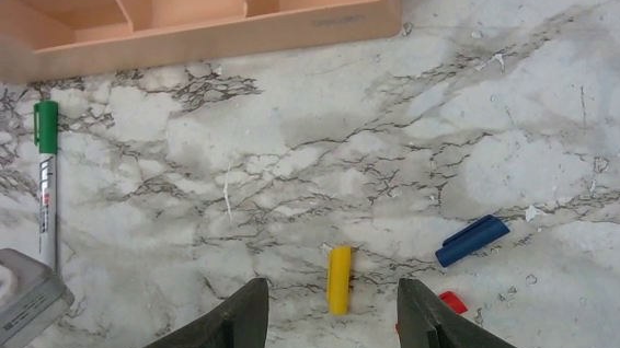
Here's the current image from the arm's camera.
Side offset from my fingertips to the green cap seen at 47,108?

left: 8.9 inches

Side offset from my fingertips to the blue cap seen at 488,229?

right: 3.2 inches

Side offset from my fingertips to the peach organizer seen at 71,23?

left: 7.4 inches

